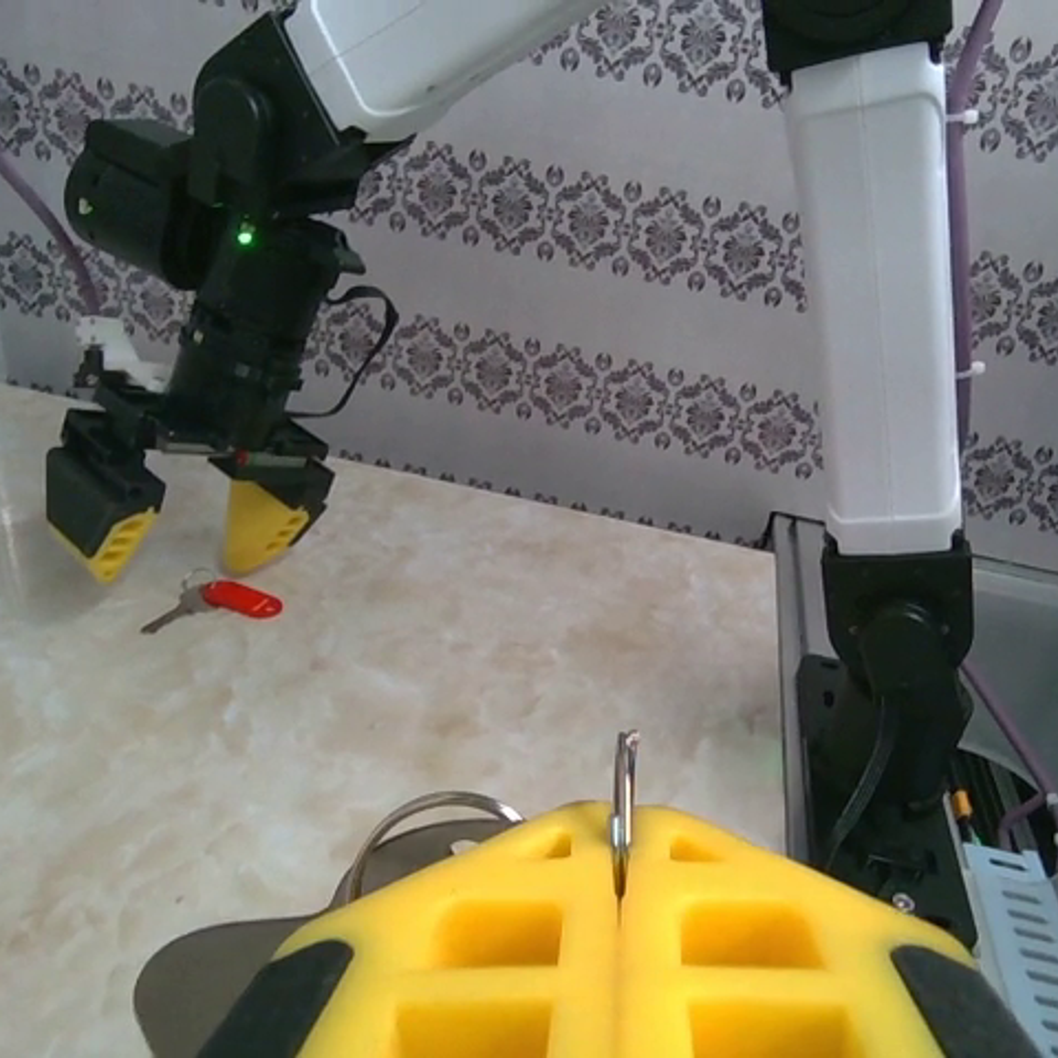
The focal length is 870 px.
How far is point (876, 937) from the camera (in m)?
0.066
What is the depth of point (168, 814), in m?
0.365
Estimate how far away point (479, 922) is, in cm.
7.3
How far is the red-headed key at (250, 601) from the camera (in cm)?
51.8
